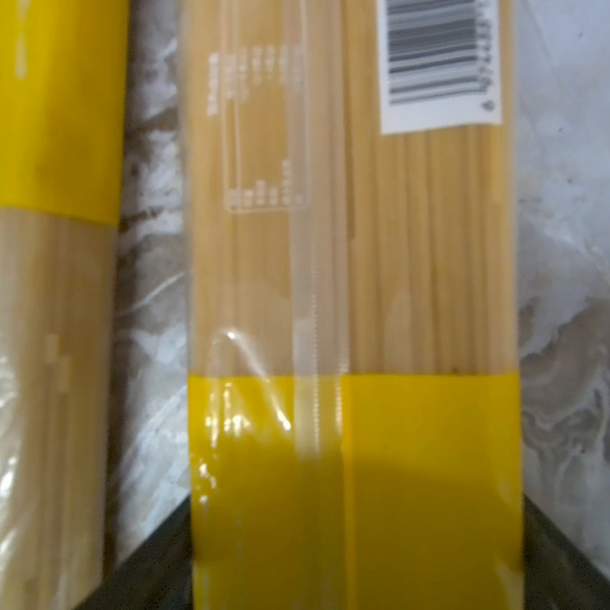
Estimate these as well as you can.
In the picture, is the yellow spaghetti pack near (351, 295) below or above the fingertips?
above
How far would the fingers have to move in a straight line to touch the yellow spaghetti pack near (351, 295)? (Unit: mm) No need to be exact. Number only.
57
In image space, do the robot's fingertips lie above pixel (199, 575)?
yes
